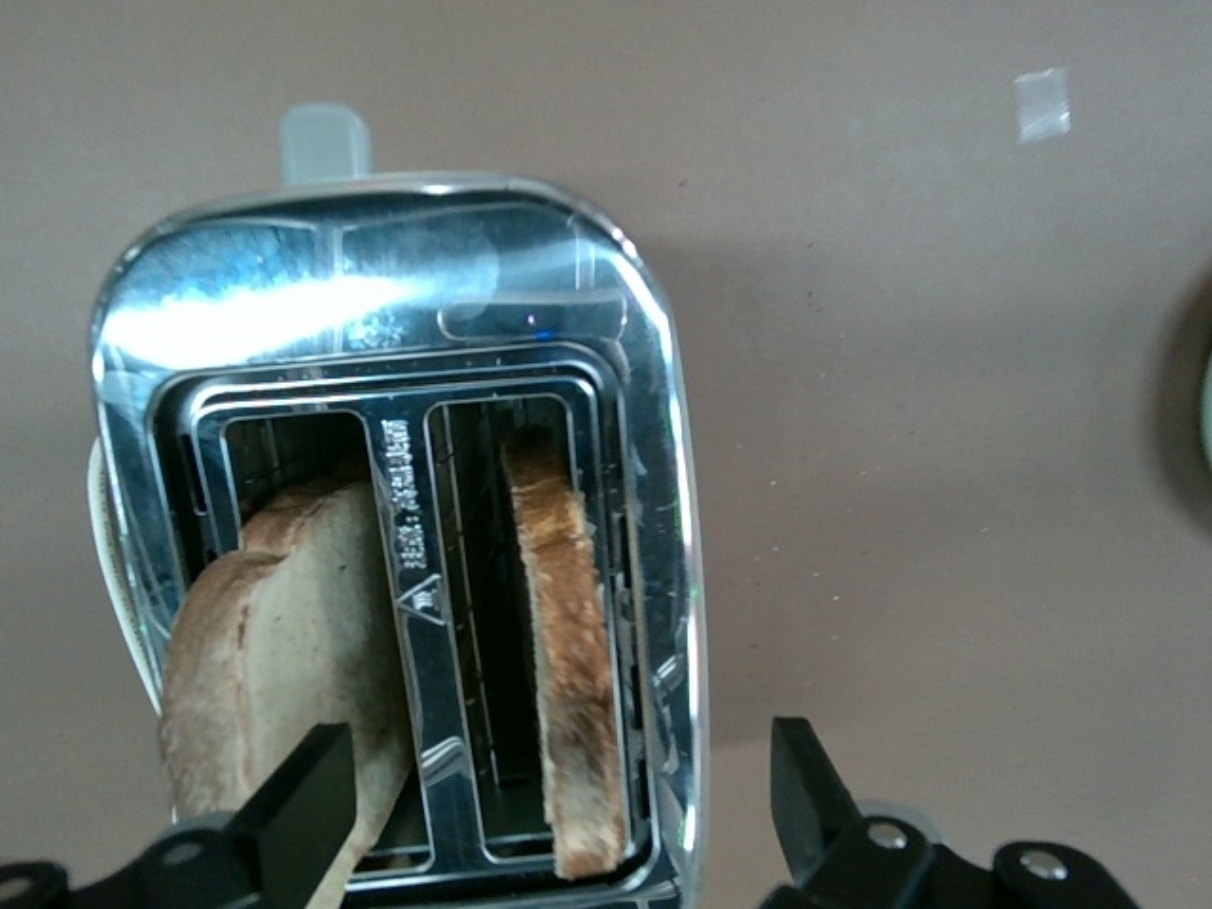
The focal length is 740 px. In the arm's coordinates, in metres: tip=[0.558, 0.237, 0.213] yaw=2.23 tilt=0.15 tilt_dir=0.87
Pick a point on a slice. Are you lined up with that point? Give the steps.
Slice: at (574, 677)
Where the gripper would land: (566, 735)
Offset right in the picture ≈ 0.002 m
Offset up in the picture ≈ 0.015 m
Picture right, in the arm's axes = (cos(yaw), sin(yaw)) = (cos(2.23), sin(2.23)) = (-0.612, 0.790)
Picture up, in the arm's axes = (-sin(yaw), cos(yaw)) = (-0.790, -0.612)
Move = offset right × picture right + offset up × picture up = 0.002 × (-0.612, 0.790) + 0.015 × (-0.790, -0.612) = (-0.013, -0.008) m
Goal = tip + move = (0.558, 0.237) + (-0.013, -0.008) = (0.545, 0.229) m
Length of the move = √((-0.013)² + (-0.008)²) = 0.015 m
Lined up (within 0.02 m)? 0.015 < 0.02, so yes
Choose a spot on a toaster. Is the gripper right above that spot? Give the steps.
Toaster: at (389, 322)
Where the gripper would land: (566, 735)
Offset right in the picture ≈ -0.041 m
Offset up in the picture ≈ 0.091 m
Picture right, in the arm's axes = (cos(yaw), sin(yaw)) = (cos(2.23), sin(2.23)) = (-0.612, 0.790)
Picture up, in the arm's axes = (-sin(yaw), cos(yaw)) = (-0.790, -0.612)
Move = offset right × picture right + offset up × picture up = -0.041 × (-0.612, 0.790) + 0.091 × (-0.790, -0.612) = (-0.047, -0.088) m
Goal = tip + move = (0.558, 0.237) + (-0.047, -0.088) = (0.511, 0.149) m
Length of the move = √((-0.047)² + (-0.088)²) = 0.100 m
Lined up (within 0.02 m)? 0.100 ≥ 0.02, so no
